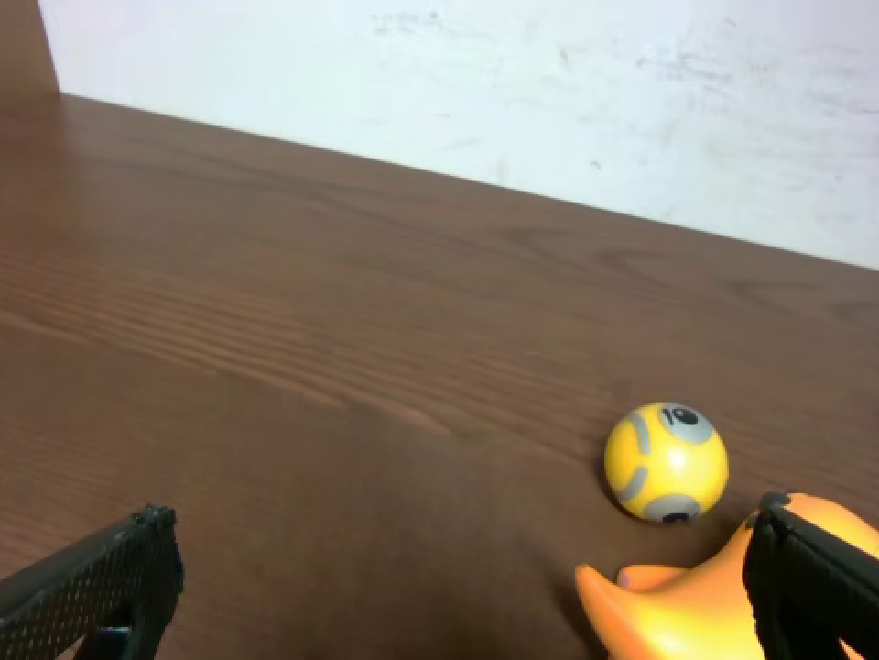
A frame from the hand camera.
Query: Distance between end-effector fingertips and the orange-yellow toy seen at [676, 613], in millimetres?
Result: Approximately 146 millimetres.
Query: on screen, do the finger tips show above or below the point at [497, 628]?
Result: Above.
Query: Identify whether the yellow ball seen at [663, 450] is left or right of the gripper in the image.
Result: Right.
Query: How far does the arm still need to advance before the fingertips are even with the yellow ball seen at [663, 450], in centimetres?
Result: Approximately 15.1 centimetres.
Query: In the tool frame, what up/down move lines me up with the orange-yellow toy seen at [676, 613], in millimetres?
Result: 104 millimetres down.
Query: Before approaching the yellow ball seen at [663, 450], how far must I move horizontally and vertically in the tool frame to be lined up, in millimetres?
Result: 97 millimetres right, then 97 millimetres down.
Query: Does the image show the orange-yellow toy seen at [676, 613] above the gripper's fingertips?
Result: No.
